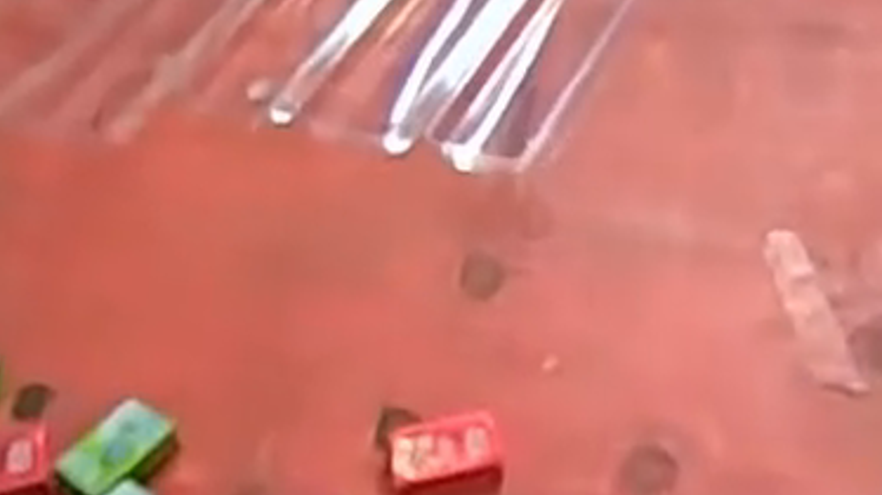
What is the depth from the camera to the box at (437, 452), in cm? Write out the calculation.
Edge pixels: (385, 464), (501, 440)
Actual span across the line of sight ≈ 2.8 cm
Span in the image = √((501 − 385)² + (464 − 440)²) = 118 px
Focal length ≈ 1760 px
Distance from the camera = focal length × actual span ÷ span in the image = 1760 × 2.8 ÷ 118 = 41.8 cm
